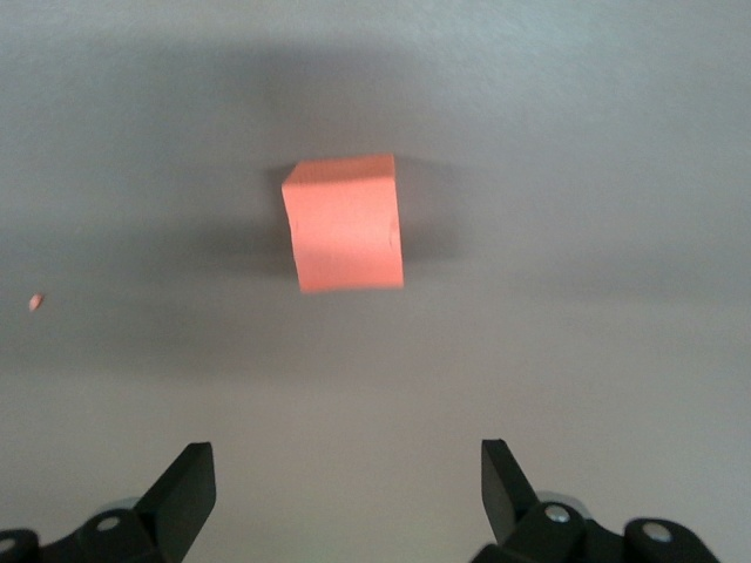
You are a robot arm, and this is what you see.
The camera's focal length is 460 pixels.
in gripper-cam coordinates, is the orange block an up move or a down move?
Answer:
Should be up.
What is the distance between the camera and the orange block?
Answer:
24.4 cm from the camera.
